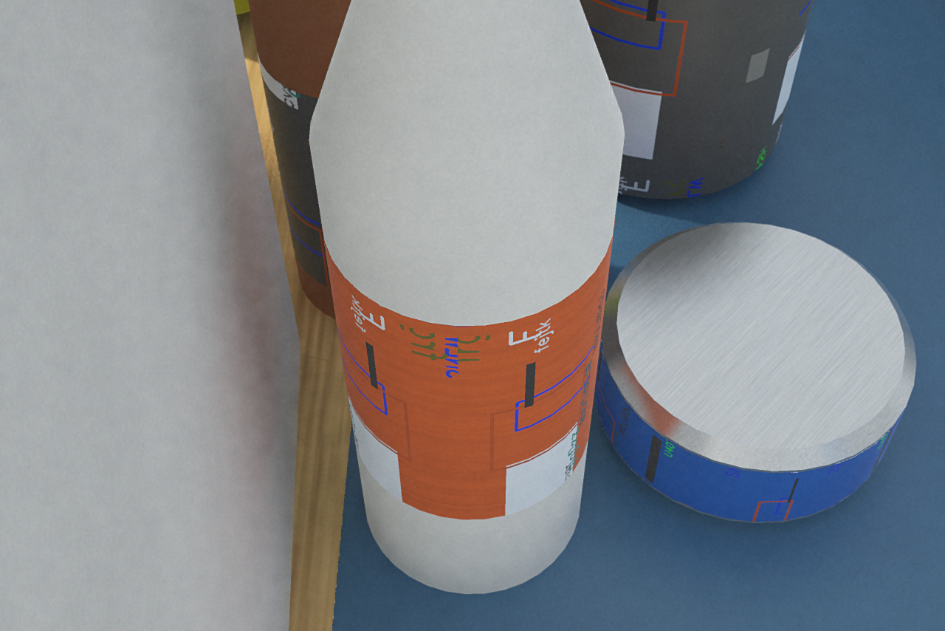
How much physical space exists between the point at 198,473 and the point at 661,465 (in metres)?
0.15

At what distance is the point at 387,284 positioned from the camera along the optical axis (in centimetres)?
23.3

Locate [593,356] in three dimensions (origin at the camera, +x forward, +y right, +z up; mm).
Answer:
(273, 27, -9)

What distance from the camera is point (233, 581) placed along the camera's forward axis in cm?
24.3

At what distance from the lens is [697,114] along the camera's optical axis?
377mm

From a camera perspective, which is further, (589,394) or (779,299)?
(779,299)

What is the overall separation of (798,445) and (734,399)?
0.065 feet

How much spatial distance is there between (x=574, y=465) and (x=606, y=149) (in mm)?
101

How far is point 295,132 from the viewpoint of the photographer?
0.32 metres

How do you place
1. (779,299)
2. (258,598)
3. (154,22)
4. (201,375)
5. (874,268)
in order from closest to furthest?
(154,22) < (201,375) < (258,598) < (779,299) < (874,268)

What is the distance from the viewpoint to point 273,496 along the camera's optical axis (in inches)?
11.94

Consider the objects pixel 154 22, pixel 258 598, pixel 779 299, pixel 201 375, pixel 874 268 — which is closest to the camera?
pixel 154 22

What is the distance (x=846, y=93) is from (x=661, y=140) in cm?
10.0

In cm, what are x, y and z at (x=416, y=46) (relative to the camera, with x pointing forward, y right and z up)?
(20.0, -0.9, 4.3)

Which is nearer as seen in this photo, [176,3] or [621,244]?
[176,3]

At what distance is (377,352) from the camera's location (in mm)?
253

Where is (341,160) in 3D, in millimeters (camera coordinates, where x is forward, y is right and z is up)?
(221, -23, 28)

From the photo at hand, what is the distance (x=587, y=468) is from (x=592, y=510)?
1.3 cm

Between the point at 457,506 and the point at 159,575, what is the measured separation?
0.383ft

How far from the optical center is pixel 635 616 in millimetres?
322

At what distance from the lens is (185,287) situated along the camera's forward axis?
0.21 meters

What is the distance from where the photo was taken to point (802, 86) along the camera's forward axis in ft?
1.47

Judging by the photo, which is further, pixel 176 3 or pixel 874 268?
pixel 874 268
